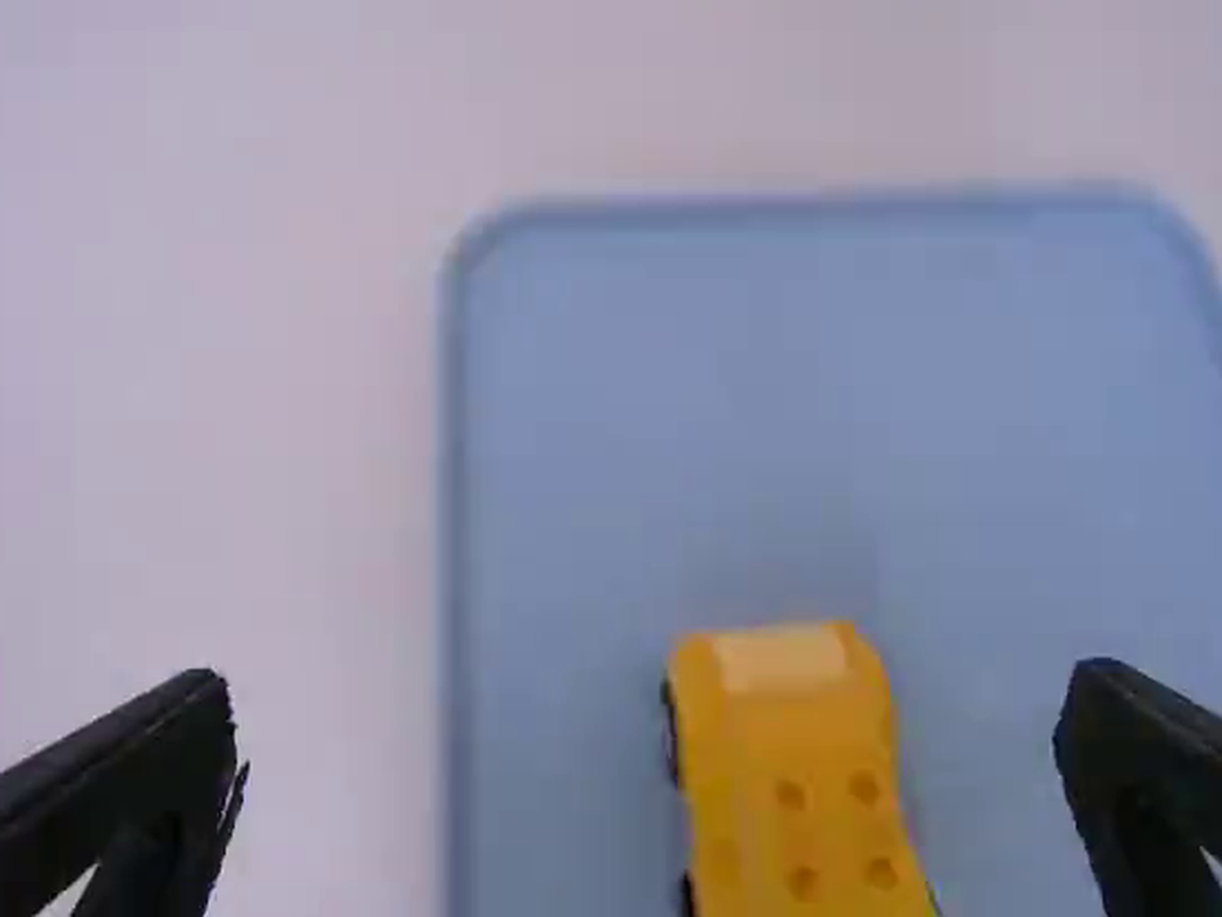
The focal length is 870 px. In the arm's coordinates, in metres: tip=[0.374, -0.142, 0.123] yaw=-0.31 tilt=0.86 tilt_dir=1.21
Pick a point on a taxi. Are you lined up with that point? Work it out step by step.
Taxi: at (798, 785)
Going straight down, the gripper lands at: (621, 746)
Offset right in the image ≈ 0.039 m
Offset up in the image ≈ -0.010 m
Image right, in the arm's axes = (cos(yaw), sin(yaw)) = (cos(-0.31), sin(-0.31)) = (0.952, -0.305)
Image up, in the arm's axes = (-sin(yaw), cos(yaw)) = (0.305, 0.952)
Move = offset right · image right + offset up · image up = 0.039 · (0.952, -0.305) + (-0.010) · (0.305, 0.952) = (0.034, -0.021) m
Goal = tip + move = (0.374, -0.142) + (0.034, -0.021) = (0.408, -0.163) m
Length of the move = √(0.034² + (-0.021)²) = 0.040 m
Lined up (within 0.02 m)? 0.040 ≥ 0.02, so no
